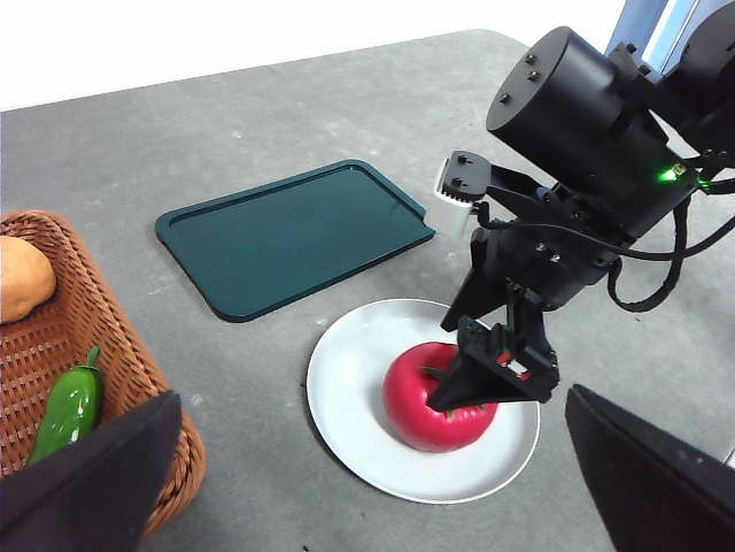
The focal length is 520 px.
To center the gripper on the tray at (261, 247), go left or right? Left.
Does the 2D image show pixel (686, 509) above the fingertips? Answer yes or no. No.
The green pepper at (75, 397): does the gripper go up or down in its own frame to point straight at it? Down.
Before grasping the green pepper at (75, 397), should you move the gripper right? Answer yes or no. No.
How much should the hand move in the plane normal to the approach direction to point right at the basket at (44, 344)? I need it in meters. Left 0.256 m, down 0.119 m.
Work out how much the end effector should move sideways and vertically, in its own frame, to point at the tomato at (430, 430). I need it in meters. Right 0.038 m, down 0.165 m.
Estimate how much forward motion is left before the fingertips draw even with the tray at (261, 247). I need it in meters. Around 0.401 m.
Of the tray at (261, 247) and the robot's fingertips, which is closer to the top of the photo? The tray at (261, 247).
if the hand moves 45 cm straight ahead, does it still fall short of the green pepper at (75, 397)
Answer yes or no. No.
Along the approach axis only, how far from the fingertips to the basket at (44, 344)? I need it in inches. Around 10.0 in.
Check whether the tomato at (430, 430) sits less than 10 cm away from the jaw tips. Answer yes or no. No.
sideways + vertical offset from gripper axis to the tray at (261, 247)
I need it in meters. Left 0.118 m, down 0.087 m.
